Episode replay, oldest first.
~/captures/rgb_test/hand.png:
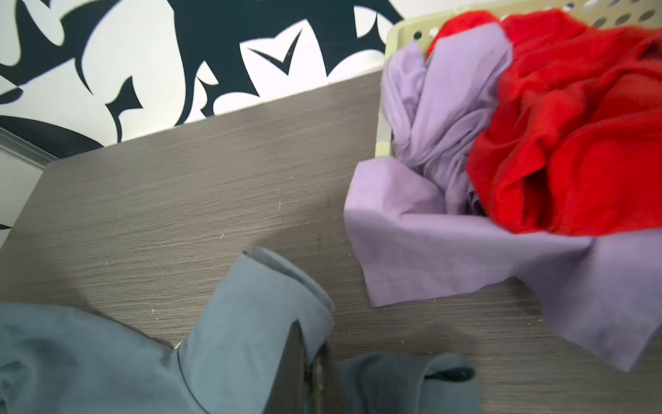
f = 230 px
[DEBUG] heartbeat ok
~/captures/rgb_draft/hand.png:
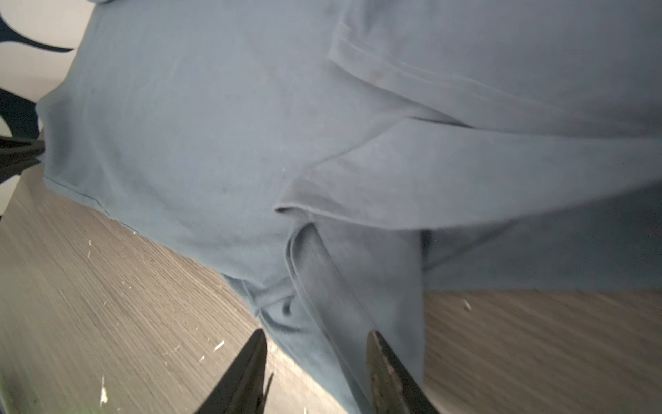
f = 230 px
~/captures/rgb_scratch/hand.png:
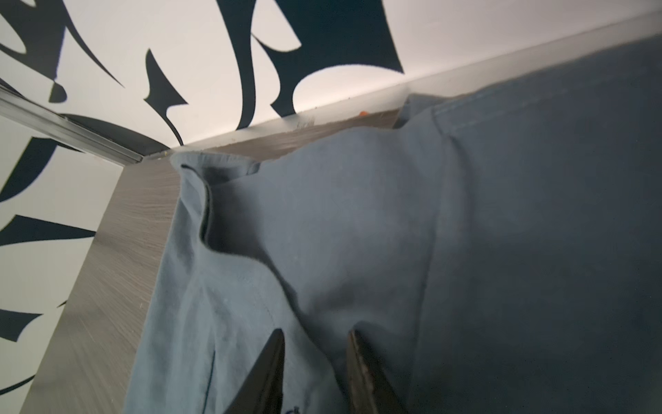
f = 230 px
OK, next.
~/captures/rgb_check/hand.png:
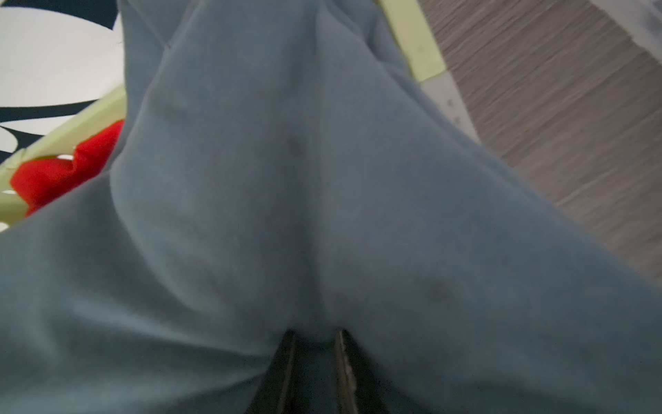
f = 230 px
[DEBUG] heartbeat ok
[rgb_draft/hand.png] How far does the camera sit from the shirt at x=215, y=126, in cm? 19.2 centimeters
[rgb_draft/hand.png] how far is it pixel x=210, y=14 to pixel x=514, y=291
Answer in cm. 30.5 centimeters
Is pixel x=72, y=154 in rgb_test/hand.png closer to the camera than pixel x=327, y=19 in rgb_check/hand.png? no
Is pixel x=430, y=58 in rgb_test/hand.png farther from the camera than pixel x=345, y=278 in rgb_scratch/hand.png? yes
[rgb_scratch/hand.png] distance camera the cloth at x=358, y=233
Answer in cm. 10.7 centimeters
